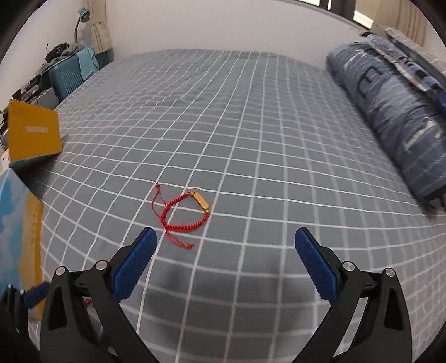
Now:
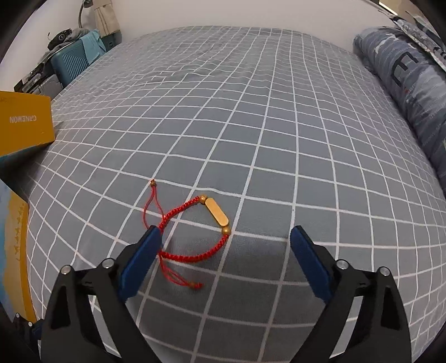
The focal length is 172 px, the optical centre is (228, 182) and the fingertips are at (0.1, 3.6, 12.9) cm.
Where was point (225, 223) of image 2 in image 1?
[206, 207]
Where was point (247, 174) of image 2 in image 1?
[221, 177]
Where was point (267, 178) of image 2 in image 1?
[236, 181]
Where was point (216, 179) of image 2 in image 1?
[200, 182]
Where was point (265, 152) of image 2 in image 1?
[235, 163]
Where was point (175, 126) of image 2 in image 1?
[169, 145]
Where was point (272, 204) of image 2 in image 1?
[238, 196]
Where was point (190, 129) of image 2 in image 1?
[181, 148]
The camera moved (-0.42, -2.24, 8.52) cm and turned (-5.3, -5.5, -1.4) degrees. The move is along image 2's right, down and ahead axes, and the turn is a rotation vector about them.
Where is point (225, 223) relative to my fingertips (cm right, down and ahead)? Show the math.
Match in image 1: (206, 207)
Lens distortion: small
Corrected for the turn = (206, 207) rotated by (5.3, 5.5, 1.4) degrees = (222, 190)
Shift in y = 190 - 223 = -33 px
Pixels from centre = 190 - 182 = 8 px
Depth = (focal length · move down - pixels from centre · move ahead) / shift = (172 · (-2.24) - 8 · 8.52) / (-33) = (-385.28 - 68.16) / (-33) = -453.44 / (-33) = 13.7 cm
Right of the camera = (x - centre x) · depth / focal length = (225 - 228) · 13.7 / 172 = -0.2 cm
Down from the camera = (y - centre y) · depth / focal length = (223 - 182) · 13.7 / 172 = 3.3 cm
Offset = (right, down, depth) - fingertips = (-0.2, 3.3, 13.7) - (0.1, 3.6, 12.9) = (-0.3, -0.3, 0.8) cm
Between the fingers? maybe
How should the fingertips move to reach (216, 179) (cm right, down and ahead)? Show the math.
Match in image 1: (200, 182)
Lens distortion: too large to triangulate
Estimated depth ≈ 17.3 cm
Right of the camera = (x - centre x) · depth / focal length = (216 - 228) · 17.3 / 172 = -1.2 cm
Down from the camera = (y - centre y) · depth / focal length = (179 - 182) · 17.3 / 172 = -0.3 cm
Offset = (right, down, depth) - fingertips = (-1.2, -0.3, 17.3) - (0.1, 3.6, 12.9) = (-1.3, -3.9, 4.4) cm
Between the fingers? no
